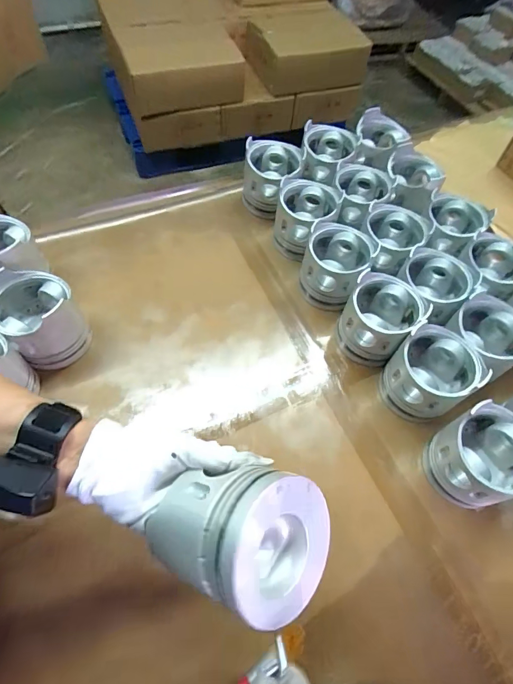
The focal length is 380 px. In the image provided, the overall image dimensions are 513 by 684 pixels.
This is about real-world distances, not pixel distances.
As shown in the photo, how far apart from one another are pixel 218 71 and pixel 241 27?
440 millimetres

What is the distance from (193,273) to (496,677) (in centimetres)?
68.1

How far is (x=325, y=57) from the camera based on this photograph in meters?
1.750

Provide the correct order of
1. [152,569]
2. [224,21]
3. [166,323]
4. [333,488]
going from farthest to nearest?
1. [224,21]
2. [166,323]
3. [333,488]
4. [152,569]

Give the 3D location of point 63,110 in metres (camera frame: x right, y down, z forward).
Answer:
(-1.071, -1.278, 2.181)

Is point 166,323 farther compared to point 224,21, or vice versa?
point 224,21

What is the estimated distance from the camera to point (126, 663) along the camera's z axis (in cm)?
38.8

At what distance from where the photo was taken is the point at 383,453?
52.3 centimetres

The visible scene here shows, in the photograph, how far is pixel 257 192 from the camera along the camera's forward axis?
72.7cm

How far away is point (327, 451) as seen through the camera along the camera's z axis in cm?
50.7

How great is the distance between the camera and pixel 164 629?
398 millimetres

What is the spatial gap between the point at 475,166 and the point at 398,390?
2.065 feet

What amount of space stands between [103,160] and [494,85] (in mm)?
2236

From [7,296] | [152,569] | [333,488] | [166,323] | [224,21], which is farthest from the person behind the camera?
[224,21]

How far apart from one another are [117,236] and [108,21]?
216.5cm

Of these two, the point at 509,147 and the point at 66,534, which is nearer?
the point at 66,534

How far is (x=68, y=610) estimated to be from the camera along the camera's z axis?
41.2 centimetres

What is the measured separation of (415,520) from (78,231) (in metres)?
0.702

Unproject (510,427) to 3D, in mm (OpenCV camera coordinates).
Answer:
(309, 105, 465)

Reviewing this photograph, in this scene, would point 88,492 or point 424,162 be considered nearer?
point 88,492

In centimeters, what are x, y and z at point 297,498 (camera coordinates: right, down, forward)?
(3.1, 11.7, 28.2)

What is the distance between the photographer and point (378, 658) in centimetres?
38.7

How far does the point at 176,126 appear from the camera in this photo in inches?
76.59
